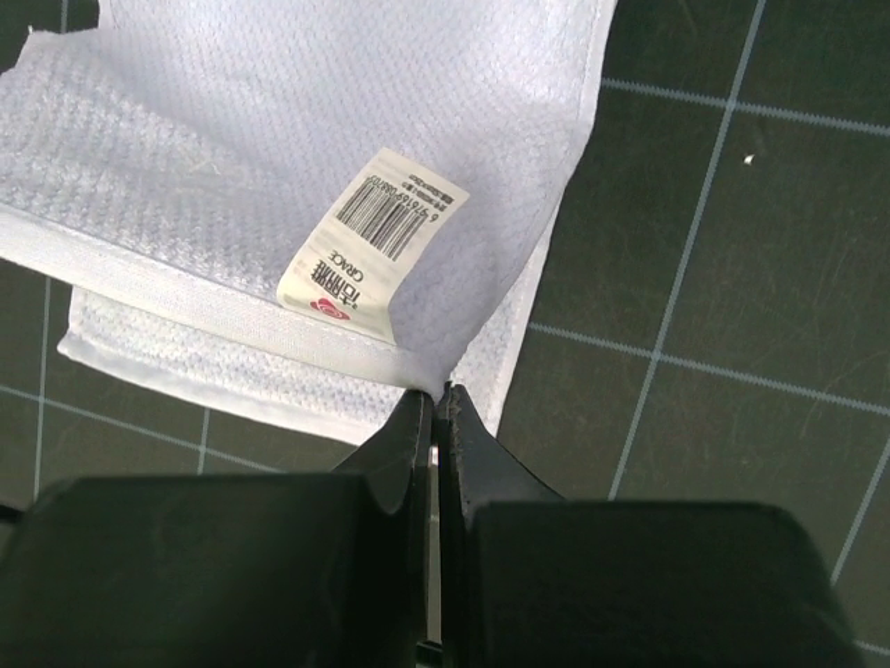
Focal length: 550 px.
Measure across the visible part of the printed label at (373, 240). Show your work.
Real span ~ 4.9 cm
Endpoints: (331, 323), (414, 161)
Span in the image = sqrt((414 - 331)**2 + (323 - 161)**2) = 182 px
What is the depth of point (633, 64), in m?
0.23
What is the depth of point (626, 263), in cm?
24.0
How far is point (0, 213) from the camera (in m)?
0.15
